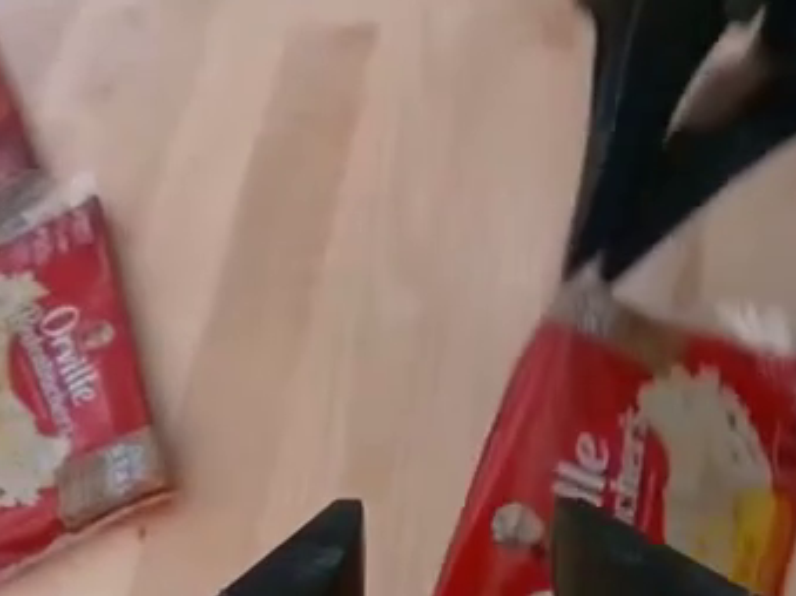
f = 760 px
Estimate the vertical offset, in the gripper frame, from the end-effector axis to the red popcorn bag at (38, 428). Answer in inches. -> Down by 2.2in.
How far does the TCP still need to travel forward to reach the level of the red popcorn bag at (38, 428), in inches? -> 7.3in.
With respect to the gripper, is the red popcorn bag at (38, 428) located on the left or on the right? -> Left.
